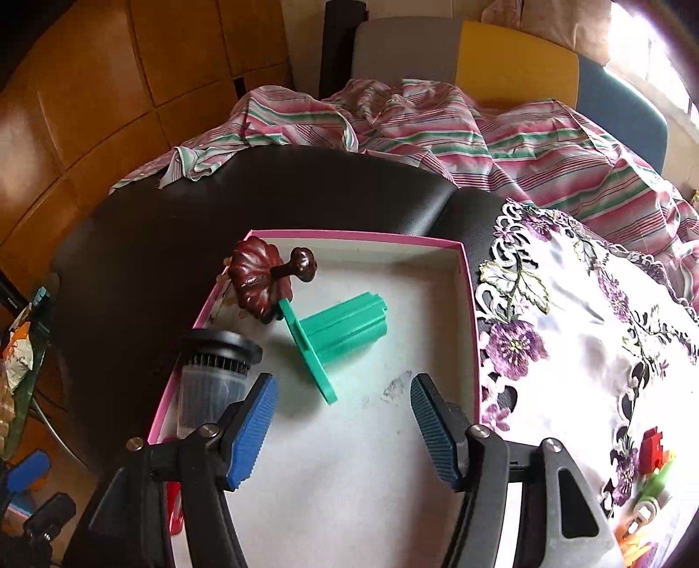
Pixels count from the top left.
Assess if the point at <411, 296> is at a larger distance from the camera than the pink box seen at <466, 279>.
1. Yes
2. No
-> 1.
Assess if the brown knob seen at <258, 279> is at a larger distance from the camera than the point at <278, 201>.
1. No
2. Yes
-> 1.
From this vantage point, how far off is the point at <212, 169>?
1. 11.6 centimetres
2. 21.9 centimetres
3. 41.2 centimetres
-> 3.
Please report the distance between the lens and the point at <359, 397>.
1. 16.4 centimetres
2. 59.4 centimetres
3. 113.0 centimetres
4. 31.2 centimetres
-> 1.
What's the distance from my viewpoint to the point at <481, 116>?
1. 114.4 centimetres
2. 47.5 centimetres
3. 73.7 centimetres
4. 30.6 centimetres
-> 2.
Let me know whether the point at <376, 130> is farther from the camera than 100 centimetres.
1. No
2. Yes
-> 1.
